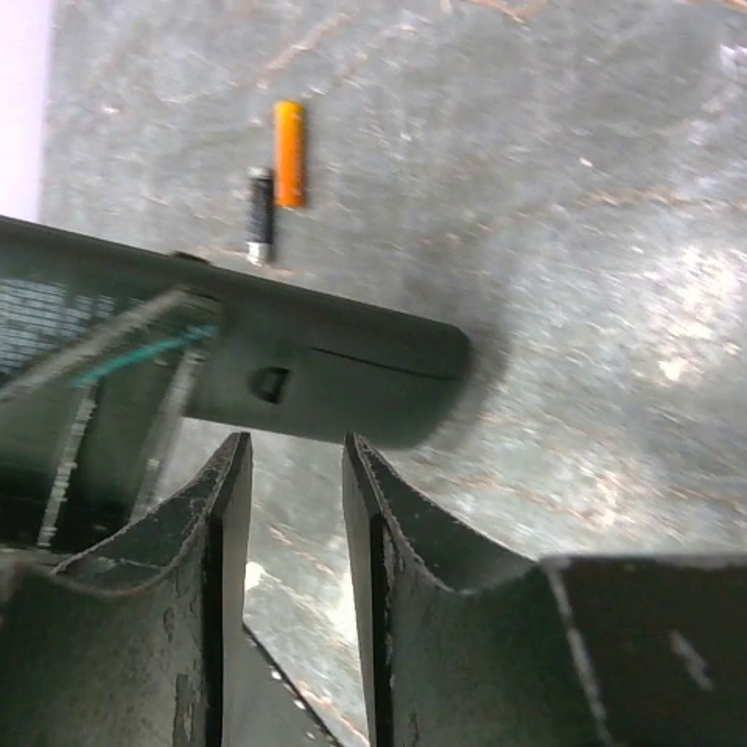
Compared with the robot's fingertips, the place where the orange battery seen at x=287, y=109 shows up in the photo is higher.
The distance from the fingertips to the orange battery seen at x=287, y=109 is 0.165 metres.
